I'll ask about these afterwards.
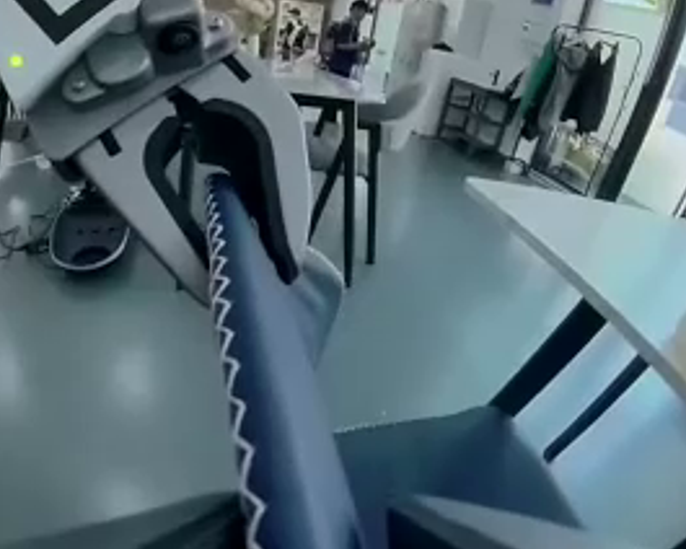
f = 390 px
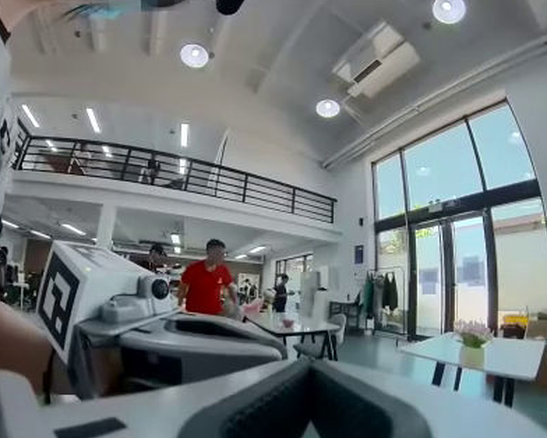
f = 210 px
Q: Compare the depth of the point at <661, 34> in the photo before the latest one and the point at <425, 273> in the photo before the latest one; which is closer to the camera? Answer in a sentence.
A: Between the point at <425, 273> in the photo before the latest one and the point at <661, 34> in the photo before the latest one, the nearer to the camera turns out to be the point at <425, 273> in the photo before the latest one.
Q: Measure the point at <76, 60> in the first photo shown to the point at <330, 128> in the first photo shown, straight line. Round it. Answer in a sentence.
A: The distance separating the point at <76, 60> in the first photo shown and the point at <330, 128> in the first photo shown is roughly 1.8 meters.
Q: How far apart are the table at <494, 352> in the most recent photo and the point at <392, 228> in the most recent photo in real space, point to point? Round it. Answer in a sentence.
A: As the crow flies, the table at <494, 352> in the most recent photo to the point at <392, 228> in the most recent photo is 4.1 meters.
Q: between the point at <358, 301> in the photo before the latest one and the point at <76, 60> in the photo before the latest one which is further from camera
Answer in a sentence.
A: Of the pair the point at <358, 301> in the photo before the latest one and the point at <76, 60> in the photo before the latest one, the one farther out is the point at <358, 301> in the photo before the latest one.
